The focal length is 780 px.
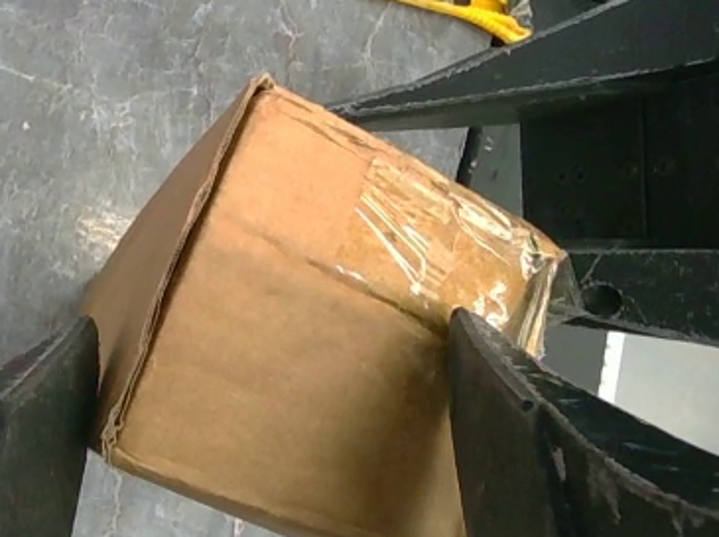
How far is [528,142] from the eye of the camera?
23.7 centimetres

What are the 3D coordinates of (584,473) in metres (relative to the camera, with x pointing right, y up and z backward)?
(0.024, -0.022, -0.089)

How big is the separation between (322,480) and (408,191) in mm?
55

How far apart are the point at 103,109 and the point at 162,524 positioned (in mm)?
190

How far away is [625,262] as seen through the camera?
178 millimetres

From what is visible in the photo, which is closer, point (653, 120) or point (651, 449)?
point (651, 449)

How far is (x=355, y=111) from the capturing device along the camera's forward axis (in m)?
0.198

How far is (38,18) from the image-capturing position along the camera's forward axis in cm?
34.0

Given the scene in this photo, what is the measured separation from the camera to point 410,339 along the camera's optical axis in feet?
0.480

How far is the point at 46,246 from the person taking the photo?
32.8cm

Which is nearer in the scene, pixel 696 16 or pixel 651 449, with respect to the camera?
pixel 651 449

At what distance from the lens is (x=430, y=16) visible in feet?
1.477

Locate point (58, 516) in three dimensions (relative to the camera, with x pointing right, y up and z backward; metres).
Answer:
(-0.047, -0.038, -0.116)

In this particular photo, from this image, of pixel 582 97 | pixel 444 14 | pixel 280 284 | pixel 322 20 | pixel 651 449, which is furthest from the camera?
pixel 444 14

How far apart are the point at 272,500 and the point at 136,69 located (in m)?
0.283

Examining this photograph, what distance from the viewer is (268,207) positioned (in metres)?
0.134

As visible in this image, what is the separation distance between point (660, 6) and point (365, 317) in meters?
0.095

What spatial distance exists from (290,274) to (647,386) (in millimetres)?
399

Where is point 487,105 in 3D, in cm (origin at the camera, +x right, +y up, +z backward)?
(3.1, 4.0, -19.1)

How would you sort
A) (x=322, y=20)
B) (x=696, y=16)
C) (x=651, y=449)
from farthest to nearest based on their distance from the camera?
(x=322, y=20), (x=696, y=16), (x=651, y=449)

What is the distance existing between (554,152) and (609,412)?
0.458 ft

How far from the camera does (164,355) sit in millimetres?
121

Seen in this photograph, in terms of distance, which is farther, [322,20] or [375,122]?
[322,20]
